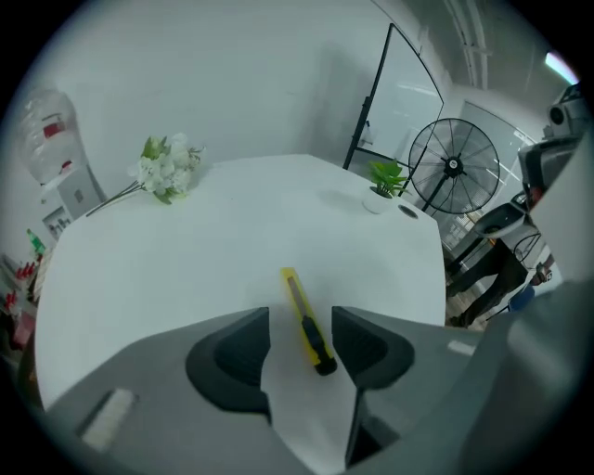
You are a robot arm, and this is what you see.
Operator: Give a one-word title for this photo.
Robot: Workspace
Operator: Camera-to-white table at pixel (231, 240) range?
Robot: About 16.3 cm from the camera.
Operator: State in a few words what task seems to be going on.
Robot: Picking up a utility knife
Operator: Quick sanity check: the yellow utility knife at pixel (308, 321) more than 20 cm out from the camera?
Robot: No
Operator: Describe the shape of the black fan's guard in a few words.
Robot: Round, like a disc
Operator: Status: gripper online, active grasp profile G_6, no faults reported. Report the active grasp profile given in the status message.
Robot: The active grasp profile is G_6.
